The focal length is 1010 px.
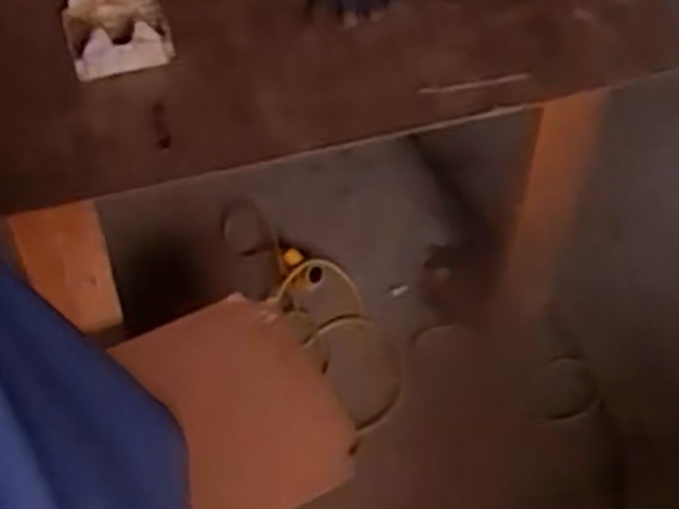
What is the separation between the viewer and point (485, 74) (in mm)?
1056

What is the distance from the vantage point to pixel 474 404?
165.7 cm

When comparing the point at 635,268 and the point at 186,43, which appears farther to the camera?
the point at 635,268

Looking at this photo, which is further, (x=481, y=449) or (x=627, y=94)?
(x=627, y=94)

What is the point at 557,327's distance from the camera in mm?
1753

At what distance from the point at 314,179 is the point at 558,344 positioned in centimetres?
54.1

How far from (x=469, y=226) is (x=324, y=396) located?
658 mm

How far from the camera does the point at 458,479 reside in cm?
154.3

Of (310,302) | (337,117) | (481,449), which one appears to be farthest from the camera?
(310,302)

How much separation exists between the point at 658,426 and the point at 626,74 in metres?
0.790

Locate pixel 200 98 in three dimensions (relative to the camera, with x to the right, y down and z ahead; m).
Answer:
(-0.142, -0.159, 1.028)

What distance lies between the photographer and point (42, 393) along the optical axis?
34.1 cm

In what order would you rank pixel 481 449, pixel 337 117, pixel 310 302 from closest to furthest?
pixel 337 117 → pixel 481 449 → pixel 310 302

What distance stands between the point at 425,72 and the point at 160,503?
29.20 inches

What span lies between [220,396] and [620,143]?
103.5 centimetres

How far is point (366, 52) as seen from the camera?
1.109m

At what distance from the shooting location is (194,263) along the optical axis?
5.931ft

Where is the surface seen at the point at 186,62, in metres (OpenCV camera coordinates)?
(-0.161, -0.202, 1.060)

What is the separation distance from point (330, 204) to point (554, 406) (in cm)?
55.3

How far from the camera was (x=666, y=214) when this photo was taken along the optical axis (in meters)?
1.861

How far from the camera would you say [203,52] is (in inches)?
42.58

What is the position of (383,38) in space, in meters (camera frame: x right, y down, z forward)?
(0.049, -0.240, 1.124)

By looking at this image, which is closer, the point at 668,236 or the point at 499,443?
the point at 499,443
